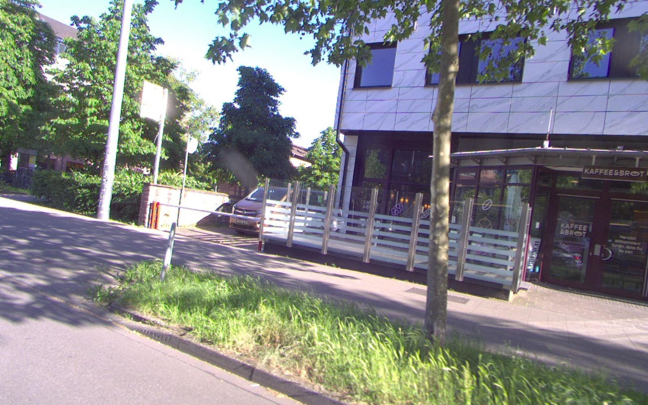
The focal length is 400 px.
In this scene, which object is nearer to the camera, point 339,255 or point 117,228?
point 339,255

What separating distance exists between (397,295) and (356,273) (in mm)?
2271

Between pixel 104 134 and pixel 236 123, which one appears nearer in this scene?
pixel 104 134

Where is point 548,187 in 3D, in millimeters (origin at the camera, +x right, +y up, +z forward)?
(6274, 392, 10962)

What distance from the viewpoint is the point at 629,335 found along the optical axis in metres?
6.66

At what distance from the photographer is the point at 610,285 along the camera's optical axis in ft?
39.6

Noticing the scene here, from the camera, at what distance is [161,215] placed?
15.0 metres

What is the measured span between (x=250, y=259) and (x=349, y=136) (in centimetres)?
723

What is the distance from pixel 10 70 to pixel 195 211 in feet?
62.9

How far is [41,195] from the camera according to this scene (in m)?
19.0

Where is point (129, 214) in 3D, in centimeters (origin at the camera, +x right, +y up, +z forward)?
(-778, -47, 1603)

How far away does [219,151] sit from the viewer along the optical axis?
27.5 meters

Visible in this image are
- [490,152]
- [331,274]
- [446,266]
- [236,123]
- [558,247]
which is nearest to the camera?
[446,266]

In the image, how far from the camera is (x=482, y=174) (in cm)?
1210

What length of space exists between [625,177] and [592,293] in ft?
9.73

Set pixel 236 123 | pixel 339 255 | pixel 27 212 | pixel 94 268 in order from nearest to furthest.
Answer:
pixel 94 268, pixel 339 255, pixel 27 212, pixel 236 123

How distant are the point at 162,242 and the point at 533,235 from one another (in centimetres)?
1046

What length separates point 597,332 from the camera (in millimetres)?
6598

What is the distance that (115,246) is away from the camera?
9.80 meters

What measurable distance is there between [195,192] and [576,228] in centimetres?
1322

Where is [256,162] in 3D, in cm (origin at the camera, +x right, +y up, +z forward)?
(-427, 242, 2544)

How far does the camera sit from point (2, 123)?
25.4m

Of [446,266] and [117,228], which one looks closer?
[446,266]
